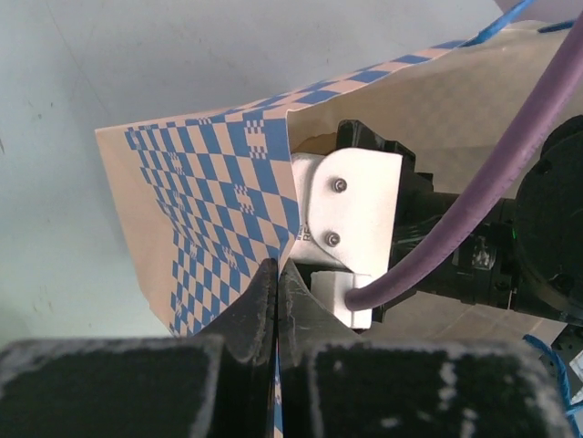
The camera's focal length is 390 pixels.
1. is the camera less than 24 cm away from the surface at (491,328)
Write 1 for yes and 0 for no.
0
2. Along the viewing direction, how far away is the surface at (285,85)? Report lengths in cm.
about 52.6 cm
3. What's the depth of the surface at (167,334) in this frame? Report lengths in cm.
about 39.9 cm
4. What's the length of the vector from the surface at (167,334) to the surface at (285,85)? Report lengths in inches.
about 13.6 in
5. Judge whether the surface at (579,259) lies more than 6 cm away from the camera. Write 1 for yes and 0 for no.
1
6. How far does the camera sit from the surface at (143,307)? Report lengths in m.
about 0.403 m
